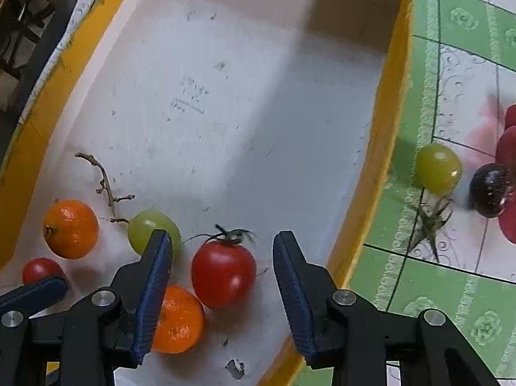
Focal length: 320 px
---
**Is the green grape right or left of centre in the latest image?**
right

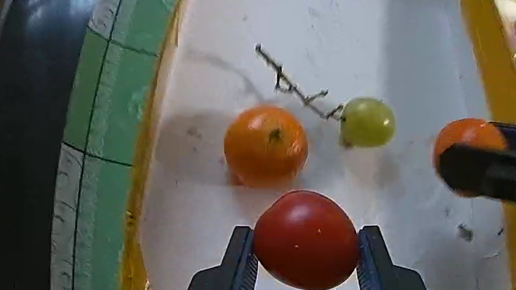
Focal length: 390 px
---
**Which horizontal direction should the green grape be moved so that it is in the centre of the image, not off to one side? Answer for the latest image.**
left

